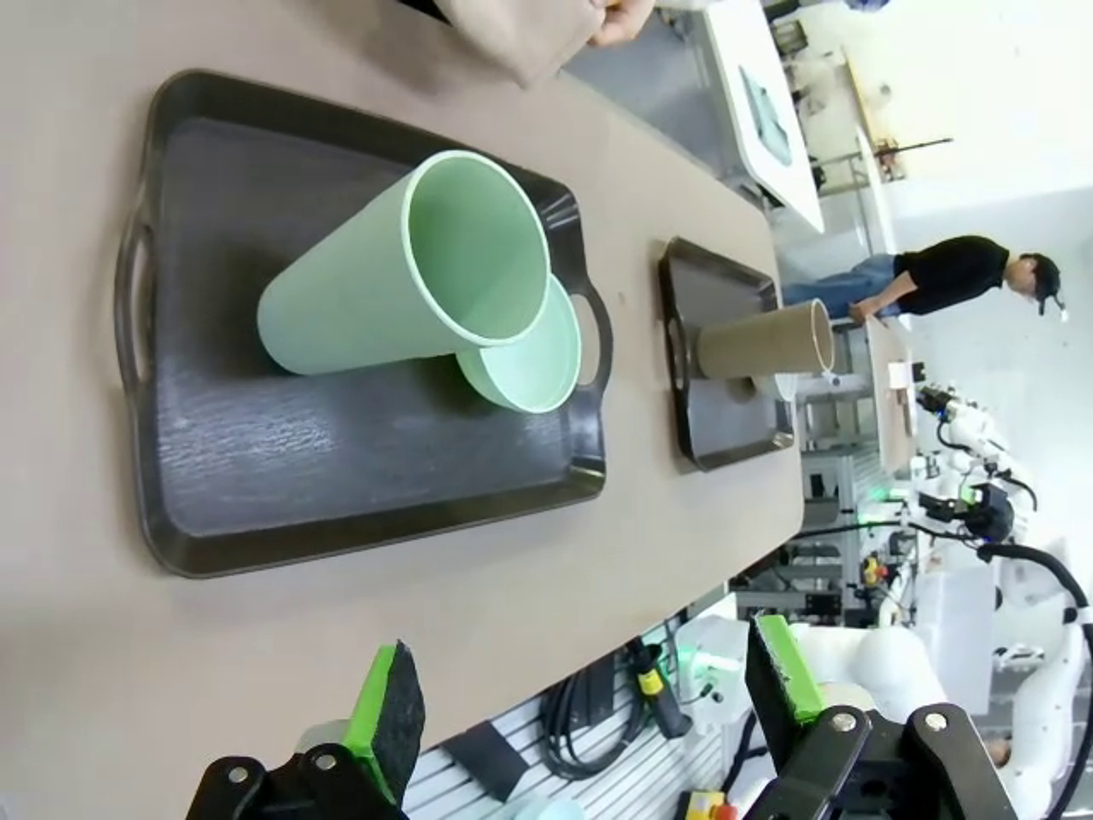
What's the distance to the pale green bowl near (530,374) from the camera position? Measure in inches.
18.2 in
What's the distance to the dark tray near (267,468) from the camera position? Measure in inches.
13.2 in
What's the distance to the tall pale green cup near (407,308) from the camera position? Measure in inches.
9.5 in
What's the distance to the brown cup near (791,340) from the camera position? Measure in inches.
26.5 in
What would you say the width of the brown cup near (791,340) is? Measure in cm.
7.4 cm
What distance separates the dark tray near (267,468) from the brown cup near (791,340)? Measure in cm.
57.0 cm
